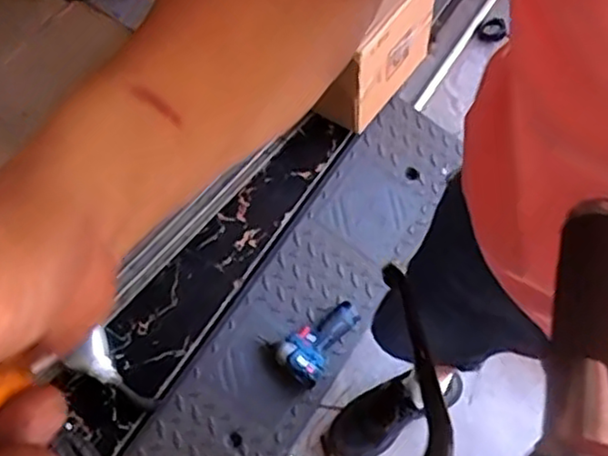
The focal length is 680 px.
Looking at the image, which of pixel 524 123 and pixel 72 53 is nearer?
pixel 524 123

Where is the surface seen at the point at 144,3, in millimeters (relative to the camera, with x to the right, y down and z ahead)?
(-416, -585, 1754)

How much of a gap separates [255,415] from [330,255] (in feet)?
1.20

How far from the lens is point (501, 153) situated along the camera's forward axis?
0.44m

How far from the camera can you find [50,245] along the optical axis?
21.9 cm

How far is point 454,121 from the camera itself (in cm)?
162.9

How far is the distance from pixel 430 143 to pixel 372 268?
34.1 centimetres

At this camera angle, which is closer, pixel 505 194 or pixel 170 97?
pixel 170 97

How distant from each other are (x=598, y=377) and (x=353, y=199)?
1237 millimetres

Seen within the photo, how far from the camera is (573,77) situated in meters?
0.32

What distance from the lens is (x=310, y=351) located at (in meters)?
1.32

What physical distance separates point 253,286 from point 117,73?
1.12m

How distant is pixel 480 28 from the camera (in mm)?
1750

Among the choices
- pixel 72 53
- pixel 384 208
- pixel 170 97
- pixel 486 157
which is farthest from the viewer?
pixel 72 53

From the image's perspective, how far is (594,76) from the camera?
0.981 feet

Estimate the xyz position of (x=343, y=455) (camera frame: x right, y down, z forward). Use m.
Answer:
(0.074, 0.425, 1.268)

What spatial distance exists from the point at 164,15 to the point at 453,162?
51.31 inches

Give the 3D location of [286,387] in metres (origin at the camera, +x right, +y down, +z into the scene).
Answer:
(-0.034, 0.316, 1.343)

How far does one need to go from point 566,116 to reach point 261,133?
153 mm

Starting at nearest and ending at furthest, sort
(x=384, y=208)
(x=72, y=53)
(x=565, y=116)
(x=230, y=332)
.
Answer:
1. (x=565, y=116)
2. (x=230, y=332)
3. (x=384, y=208)
4. (x=72, y=53)

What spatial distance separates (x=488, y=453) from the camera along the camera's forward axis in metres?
1.29

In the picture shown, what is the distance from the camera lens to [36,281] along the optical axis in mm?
213

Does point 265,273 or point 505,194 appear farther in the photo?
point 265,273
